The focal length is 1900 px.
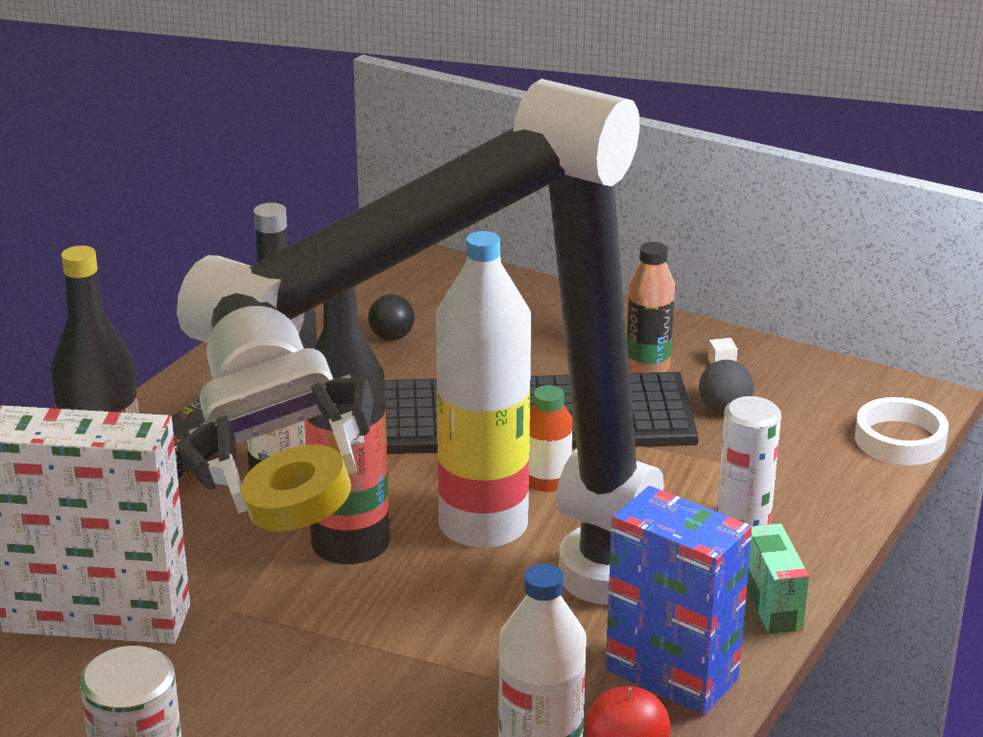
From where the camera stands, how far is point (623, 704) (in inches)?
60.86

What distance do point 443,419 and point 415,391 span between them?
274 millimetres

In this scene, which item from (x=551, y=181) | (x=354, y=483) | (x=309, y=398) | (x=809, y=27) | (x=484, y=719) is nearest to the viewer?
(x=309, y=398)

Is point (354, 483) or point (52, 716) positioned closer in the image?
point (52, 716)

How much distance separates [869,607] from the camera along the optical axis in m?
2.30

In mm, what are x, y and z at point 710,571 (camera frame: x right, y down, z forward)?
(179, 166, 1552)

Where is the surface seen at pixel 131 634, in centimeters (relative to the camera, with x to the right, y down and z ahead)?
(-32.3, 23.9, 170.9)

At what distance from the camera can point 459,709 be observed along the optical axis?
1.64 meters

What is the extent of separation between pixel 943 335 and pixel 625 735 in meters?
0.75

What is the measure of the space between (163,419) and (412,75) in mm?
777

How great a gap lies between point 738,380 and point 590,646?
0.42 meters

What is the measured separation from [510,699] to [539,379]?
0.62 meters

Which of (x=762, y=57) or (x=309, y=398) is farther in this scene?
(x=762, y=57)

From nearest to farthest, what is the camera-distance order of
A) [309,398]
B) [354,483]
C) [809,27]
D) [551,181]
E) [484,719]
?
[309,398]
[551,181]
[484,719]
[354,483]
[809,27]

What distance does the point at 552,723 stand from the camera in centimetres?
150.2

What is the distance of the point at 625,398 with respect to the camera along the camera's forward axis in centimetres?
164.7

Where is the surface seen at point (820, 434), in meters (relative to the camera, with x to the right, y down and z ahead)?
(0.347, 0.069, 2.011)

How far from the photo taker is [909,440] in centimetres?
195.6

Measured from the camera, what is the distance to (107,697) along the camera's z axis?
1482 mm

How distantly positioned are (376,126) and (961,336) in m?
0.76

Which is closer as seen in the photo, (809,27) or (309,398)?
(309,398)

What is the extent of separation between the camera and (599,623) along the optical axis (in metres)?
1.74

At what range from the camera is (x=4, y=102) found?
4.49m
